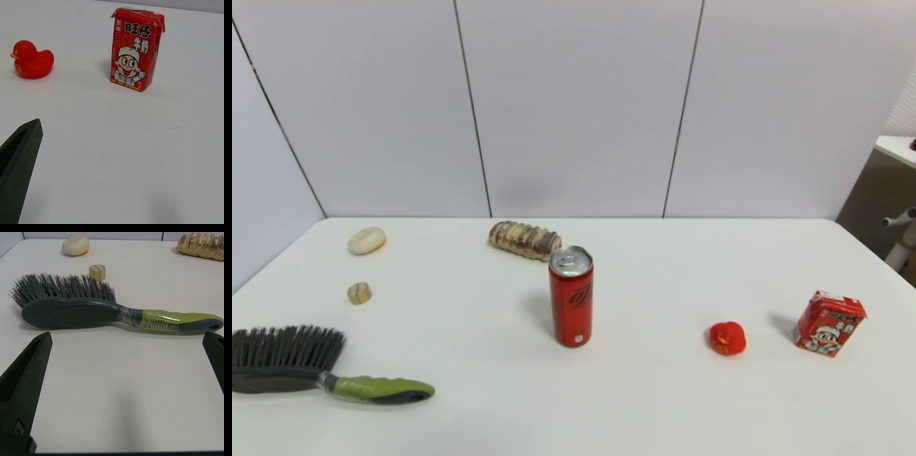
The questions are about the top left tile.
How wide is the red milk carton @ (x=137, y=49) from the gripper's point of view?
56 mm
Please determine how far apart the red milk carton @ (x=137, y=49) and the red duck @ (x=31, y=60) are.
133 mm
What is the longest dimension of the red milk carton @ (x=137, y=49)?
91 mm
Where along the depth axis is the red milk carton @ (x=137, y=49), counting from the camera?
305 mm
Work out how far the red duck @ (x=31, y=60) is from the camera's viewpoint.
327 mm
